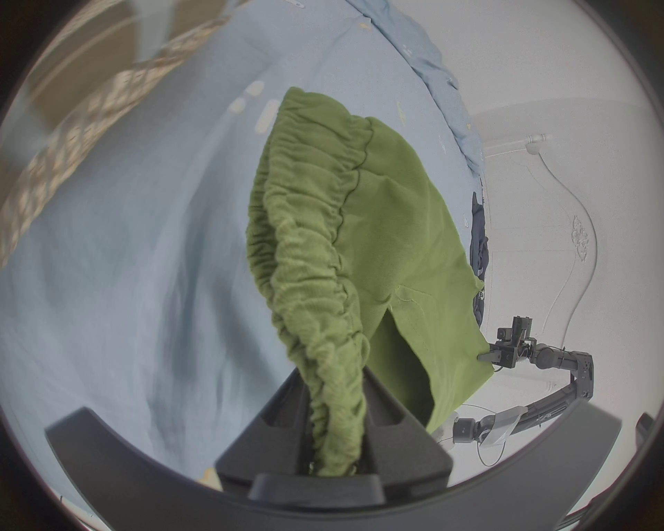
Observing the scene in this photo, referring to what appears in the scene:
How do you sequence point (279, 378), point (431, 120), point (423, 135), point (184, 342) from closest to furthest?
point (184, 342) < point (279, 378) < point (423, 135) < point (431, 120)

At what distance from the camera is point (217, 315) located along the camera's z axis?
75 mm

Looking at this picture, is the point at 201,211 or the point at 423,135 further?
the point at 423,135

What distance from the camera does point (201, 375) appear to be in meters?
0.067

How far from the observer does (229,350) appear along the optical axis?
7.8cm

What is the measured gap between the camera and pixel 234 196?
0.077 meters

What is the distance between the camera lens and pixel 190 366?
0.211 ft

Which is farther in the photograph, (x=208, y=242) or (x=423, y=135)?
(x=423, y=135)

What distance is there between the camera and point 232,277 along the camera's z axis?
0.262 ft

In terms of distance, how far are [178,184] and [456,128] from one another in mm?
773

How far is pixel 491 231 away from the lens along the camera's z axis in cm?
78.1

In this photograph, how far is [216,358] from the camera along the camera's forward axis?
0.240 feet

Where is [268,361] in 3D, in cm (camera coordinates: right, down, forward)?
(-3.6, 5.4, 9.1)

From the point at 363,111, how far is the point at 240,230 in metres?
0.170

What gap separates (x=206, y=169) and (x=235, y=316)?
71mm

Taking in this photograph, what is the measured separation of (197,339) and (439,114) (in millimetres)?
673

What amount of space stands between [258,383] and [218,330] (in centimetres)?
4.0

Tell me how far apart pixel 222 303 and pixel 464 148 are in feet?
2.804

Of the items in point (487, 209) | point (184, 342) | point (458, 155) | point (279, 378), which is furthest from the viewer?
point (487, 209)

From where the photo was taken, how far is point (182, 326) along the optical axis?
63 millimetres

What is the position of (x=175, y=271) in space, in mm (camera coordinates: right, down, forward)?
(-66, 2, 60)

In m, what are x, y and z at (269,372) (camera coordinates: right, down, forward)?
(-0.036, 0.062, 0.091)

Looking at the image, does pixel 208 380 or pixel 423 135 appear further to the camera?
pixel 423 135
